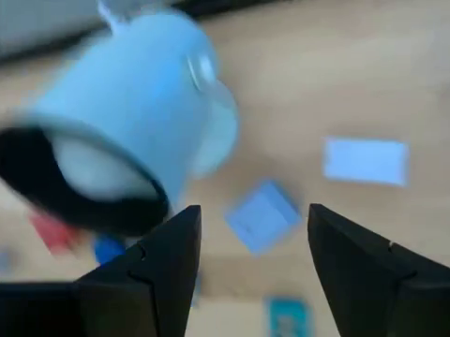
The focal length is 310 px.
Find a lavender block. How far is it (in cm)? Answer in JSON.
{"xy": [258, 217], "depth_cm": 27.2}
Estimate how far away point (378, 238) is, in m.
0.078
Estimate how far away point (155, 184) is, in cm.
15.7
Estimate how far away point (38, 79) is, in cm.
38.6
